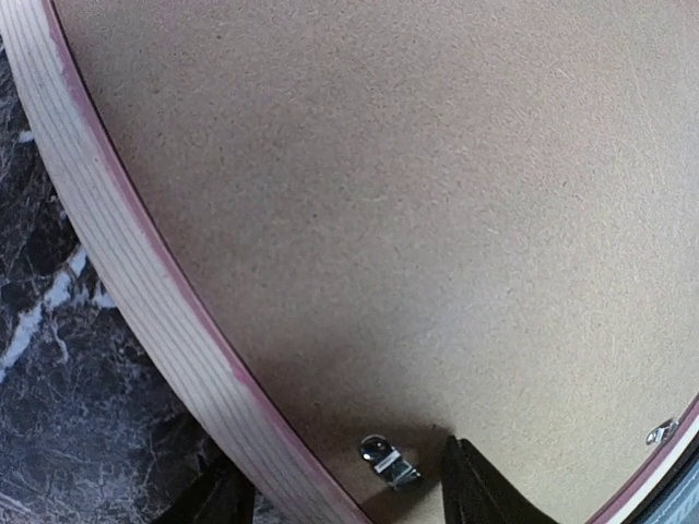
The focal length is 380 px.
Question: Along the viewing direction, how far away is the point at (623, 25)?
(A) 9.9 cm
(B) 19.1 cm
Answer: A

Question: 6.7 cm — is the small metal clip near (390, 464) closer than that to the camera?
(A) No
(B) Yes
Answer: A

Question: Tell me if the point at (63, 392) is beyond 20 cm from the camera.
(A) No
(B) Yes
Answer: A

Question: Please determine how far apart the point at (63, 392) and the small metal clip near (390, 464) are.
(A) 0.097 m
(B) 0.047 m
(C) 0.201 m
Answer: A

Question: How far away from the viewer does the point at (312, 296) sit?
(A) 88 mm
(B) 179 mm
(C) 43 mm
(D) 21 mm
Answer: A

